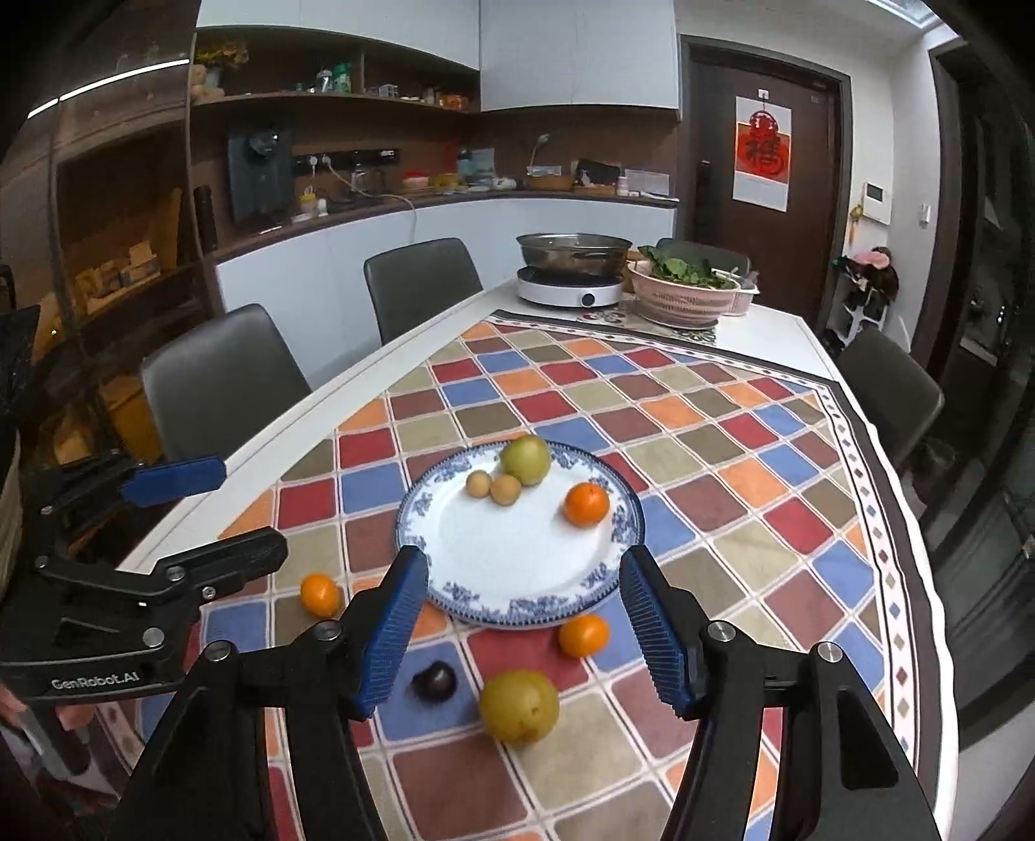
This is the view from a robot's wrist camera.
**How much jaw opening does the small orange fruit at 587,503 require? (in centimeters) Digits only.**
4.0

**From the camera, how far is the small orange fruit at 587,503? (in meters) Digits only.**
0.337

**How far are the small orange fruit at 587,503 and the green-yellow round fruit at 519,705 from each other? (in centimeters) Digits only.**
18.5

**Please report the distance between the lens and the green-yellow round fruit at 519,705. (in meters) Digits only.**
0.188

